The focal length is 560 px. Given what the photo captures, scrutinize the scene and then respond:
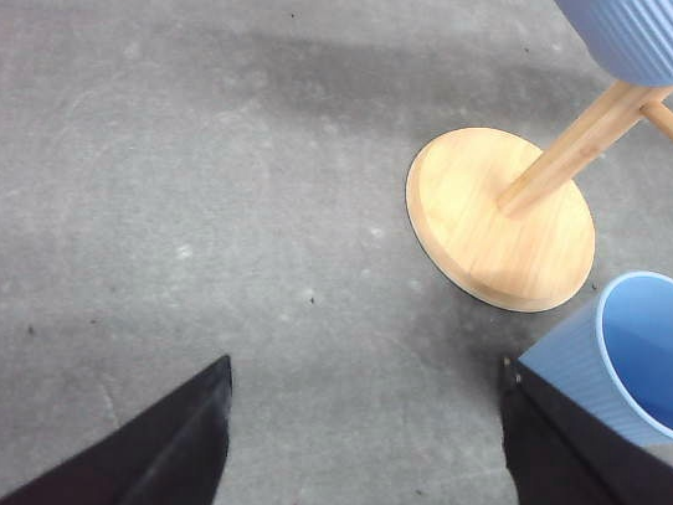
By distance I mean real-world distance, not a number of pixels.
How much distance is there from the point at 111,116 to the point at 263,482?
238 mm

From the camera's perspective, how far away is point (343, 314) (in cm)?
34.6

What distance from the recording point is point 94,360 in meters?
0.295

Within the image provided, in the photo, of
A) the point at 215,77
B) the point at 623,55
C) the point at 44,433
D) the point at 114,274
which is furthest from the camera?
the point at 215,77

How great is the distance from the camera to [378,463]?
1.022 ft

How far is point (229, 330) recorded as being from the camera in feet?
1.055

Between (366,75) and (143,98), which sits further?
(366,75)

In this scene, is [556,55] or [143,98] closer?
[143,98]

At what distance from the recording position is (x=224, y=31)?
1.386 feet

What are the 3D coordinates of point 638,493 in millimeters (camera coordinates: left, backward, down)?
(-41, -75, 32)

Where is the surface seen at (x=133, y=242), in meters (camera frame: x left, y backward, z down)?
(0.115, -0.329, -0.006)

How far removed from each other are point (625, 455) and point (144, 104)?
35.8 centimetres

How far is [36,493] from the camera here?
0.258ft

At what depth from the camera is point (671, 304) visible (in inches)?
11.60

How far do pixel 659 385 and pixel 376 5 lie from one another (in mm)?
371

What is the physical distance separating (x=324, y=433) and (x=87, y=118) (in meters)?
0.238

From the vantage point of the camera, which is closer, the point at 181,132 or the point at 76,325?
the point at 76,325

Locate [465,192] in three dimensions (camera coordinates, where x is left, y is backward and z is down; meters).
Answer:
(-0.093, -0.404, -0.043)

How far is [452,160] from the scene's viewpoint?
415mm

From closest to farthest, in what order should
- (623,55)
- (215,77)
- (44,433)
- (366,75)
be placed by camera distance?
(623,55)
(44,433)
(215,77)
(366,75)

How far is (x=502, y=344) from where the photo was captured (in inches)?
14.53

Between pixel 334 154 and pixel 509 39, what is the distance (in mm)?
246

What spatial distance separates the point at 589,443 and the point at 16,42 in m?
0.404
